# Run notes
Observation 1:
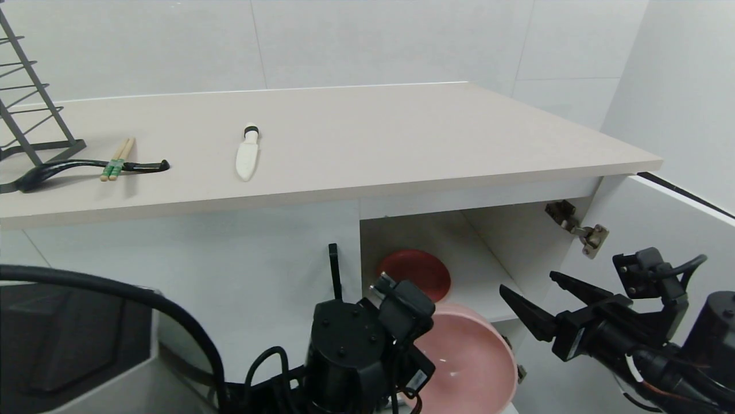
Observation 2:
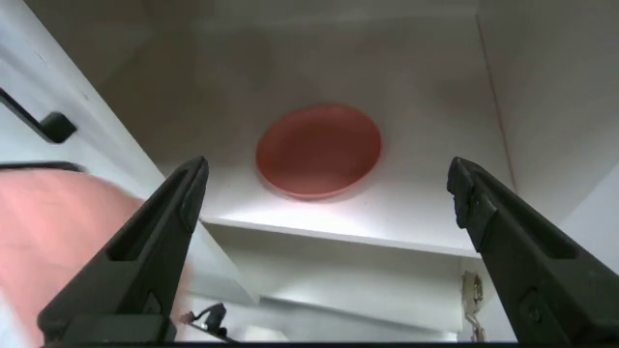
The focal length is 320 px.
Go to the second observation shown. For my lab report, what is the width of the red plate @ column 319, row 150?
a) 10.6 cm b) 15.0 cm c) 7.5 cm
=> b
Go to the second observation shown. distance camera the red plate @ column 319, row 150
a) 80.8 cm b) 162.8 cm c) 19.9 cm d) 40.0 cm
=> d
